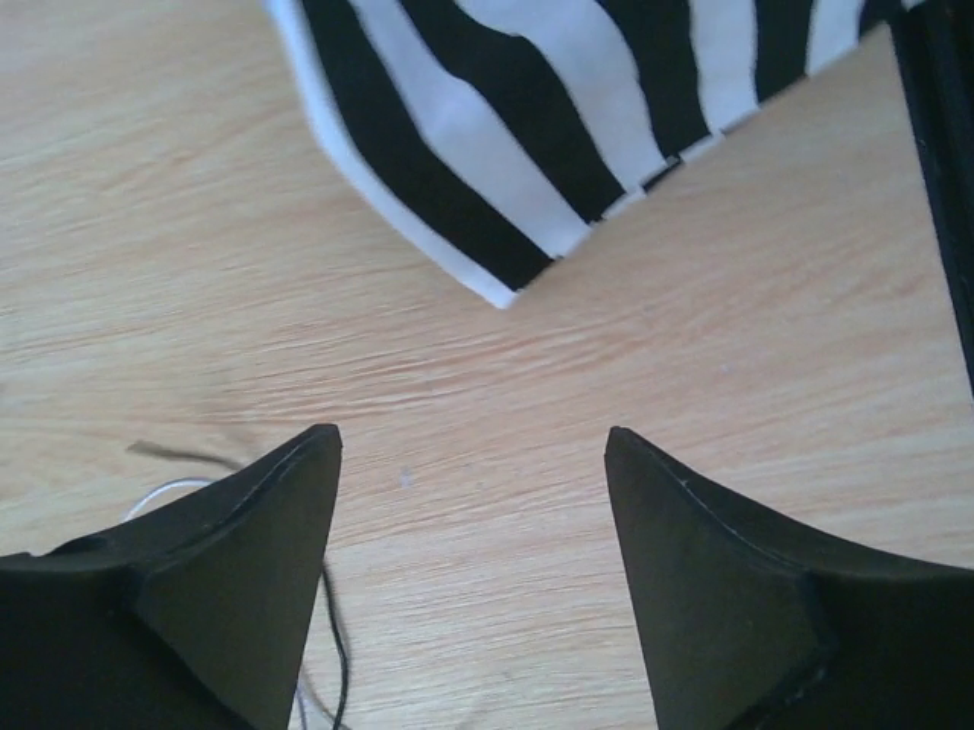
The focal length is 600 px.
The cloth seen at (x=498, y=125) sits 9 centimeters from the gripper's fingertips.
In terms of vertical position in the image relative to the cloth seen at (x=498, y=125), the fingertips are further down.
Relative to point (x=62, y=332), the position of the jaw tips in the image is lower.
